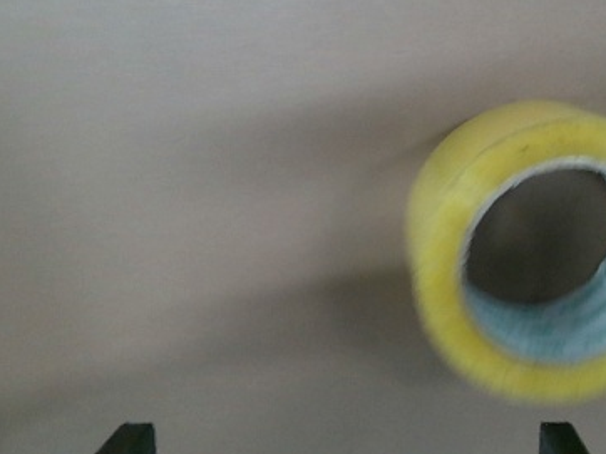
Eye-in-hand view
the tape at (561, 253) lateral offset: 84 mm to the right
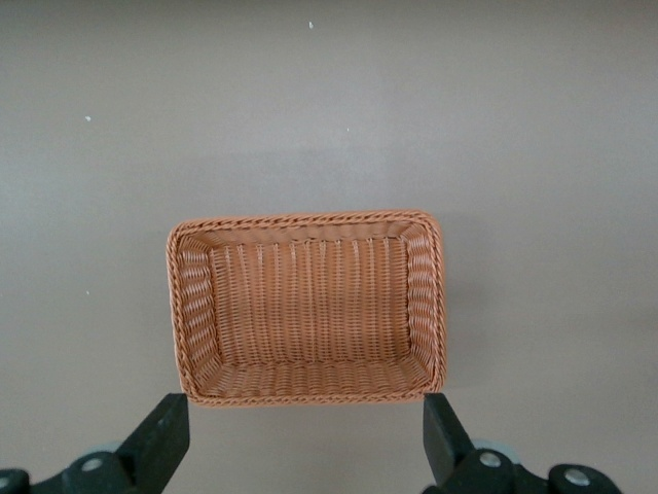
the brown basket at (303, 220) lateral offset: 25 mm to the left
